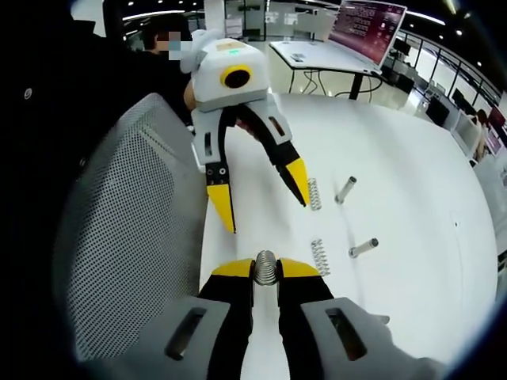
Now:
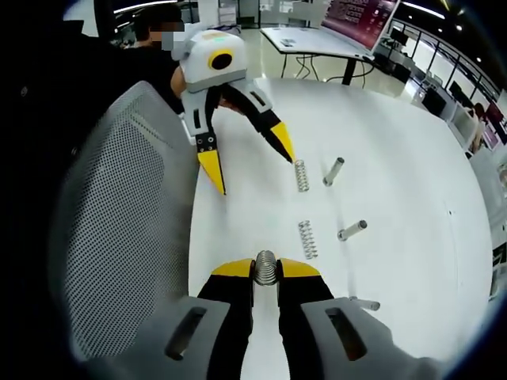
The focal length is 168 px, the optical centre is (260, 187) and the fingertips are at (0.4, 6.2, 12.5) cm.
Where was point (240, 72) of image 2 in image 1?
[259, 92]
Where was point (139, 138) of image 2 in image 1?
[150, 152]
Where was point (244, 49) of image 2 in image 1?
[265, 65]
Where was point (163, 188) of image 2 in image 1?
[174, 203]
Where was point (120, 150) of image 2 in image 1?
[131, 163]
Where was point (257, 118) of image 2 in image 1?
[273, 149]
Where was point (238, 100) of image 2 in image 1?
[255, 124]
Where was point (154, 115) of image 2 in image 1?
[165, 129]
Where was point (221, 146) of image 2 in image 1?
[233, 173]
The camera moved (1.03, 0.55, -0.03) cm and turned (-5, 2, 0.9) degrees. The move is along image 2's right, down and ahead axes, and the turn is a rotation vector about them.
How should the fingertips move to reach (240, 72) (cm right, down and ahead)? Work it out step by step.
Same point in image 1: (259, 92)
Lens distortion: large, but it has little effect on this depth
With the camera's turn undone = (259, 92) rotated by (5, -2, -0.9) degrees = (251, 72)
Shift in x = 251 - 240 = 11 px
Pixels from centre = 251 - 260 = -9 px
Depth = (focal length * move right - pixels from centre * move ahead) / shift = (168 * 1.03 - (-9) * (-0.03)) / 11 = (173.04 - 0.27) / 11 = 172.77 / 11 = 15.7 cm
Right of the camera ~ -2.2 cm
Down from the camera ~ -13.0 cm
From the fingertips = (right, down, depth) - fingertips = (-2.2, -13.0, 15.7) - (0.4, 6.2, 12.5) = (-2.6, -19.2, 3.2) cm
Between the fingers? no
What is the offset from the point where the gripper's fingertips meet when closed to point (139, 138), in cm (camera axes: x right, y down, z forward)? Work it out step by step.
Same point in image 1: (150, 152)
Lens distortion: too large to triangulate
Depth ~ 18.4 cm
Right of the camera ~ -17.0 cm
Down from the camera ~ -7.0 cm
From the fingertips = (right, down, depth) - fingertips = (-17.0, -7.0, 18.4) - (0.4, 6.2, 12.5) = (-17.4, -13.2, 5.9) cm
Between the fingers? no
